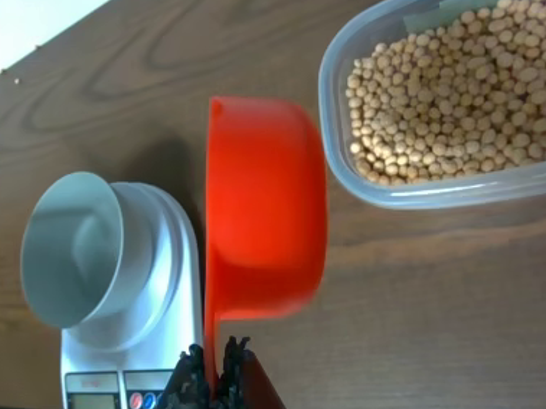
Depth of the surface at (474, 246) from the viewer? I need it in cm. Looks like 29.0 centimetres.
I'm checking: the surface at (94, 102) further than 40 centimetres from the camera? Yes.
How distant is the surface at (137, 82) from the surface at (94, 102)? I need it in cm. approx 6.3 centimetres
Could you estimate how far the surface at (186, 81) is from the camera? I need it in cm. About 42.9 centimetres from the camera.
